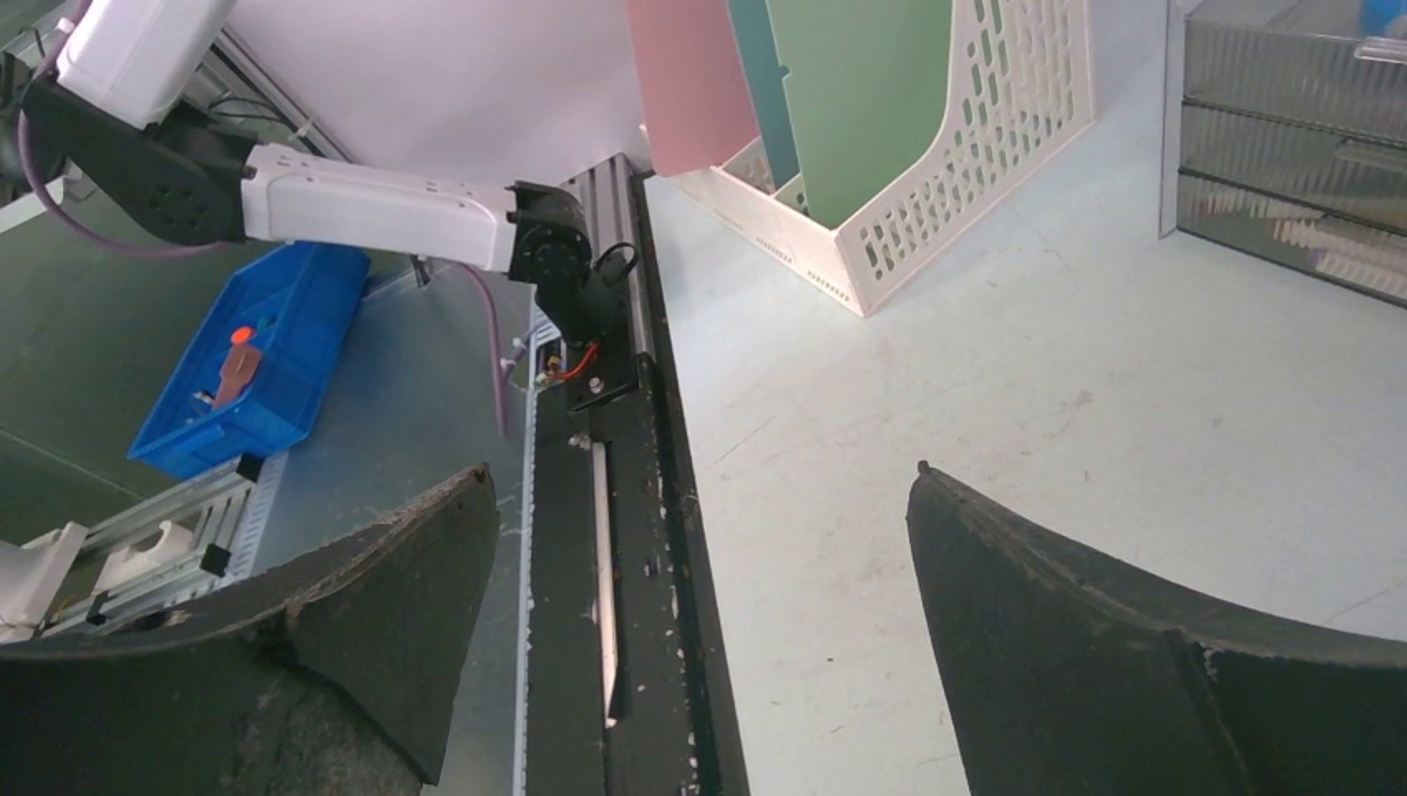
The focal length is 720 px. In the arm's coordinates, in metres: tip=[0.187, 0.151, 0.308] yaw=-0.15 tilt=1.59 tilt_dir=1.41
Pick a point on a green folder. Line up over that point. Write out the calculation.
Green folder: pixel (861, 50)
Going straight down, the gripper lands at: (947, 779)
Error right in the image ≈ 0.060 m (as if seen from straight overhead; perspective puts the point's pixel left of the landing spot)
Error up in the image ≈ 0.386 m
Image right, in the arm's axes = (cos(yaw), sin(yaw)) = (cos(-0.15), sin(-0.15)) = (0.989, -0.149)
Image up, in the arm's axes = (-sin(yaw), cos(yaw)) = (0.149, 0.989)
Move = error right × image right + error up × image up = 0.060 × (0.989, -0.149) + 0.386 × (0.149, 0.989) = (0.117, 0.373) m
Goal = tip + move = (0.187, 0.151) + (0.117, 0.373) = (0.304, 0.524) m
Distance to move = √(0.117² + 0.373²) = 0.391 m
Lined up to begin with (within 0.02 m)? 0.391 ≥ 0.02, so no
